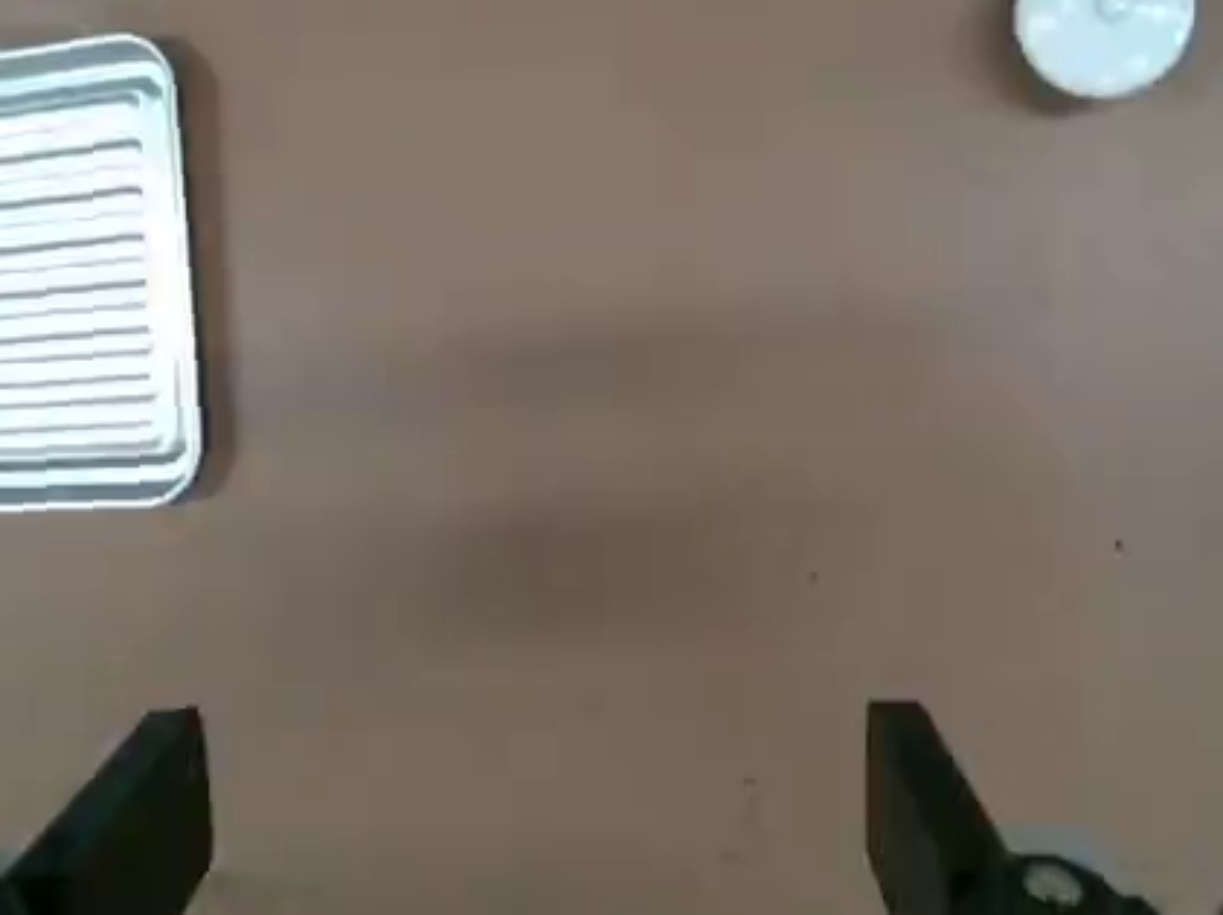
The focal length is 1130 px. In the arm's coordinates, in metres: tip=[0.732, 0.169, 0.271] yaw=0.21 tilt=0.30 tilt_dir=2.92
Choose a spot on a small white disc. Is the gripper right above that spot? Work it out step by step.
Small white disc: pixel (1105, 1)
Going straight down, the gripper lands at: (782, 472)
Offset right in the picture ≈ 0.106 m
Offset up in the picture ≈ 0.151 m
Picture right, in the arm's axes = (cos(yaw), sin(yaw)) = (cos(0.21), sin(0.21)) = (0.978, 0.208)
Picture up, in the arm's axes = (-sin(yaw), cos(yaw)) = (-0.208, 0.978)
Move = offset right * picture right + offset up * picture up = 0.106 * (0.978, 0.208) + 0.151 * (-0.208, 0.978) = (0.072, 0.170) m
New position = tip + move = (0.732, 0.169) + (0.072, 0.170) = (0.804, 0.339) m
Distance to move = sqrt(0.072^2 + 0.170^2) = 0.185 m
Lined up (within 0.02 m)? 0.185 >= 0.02, so no
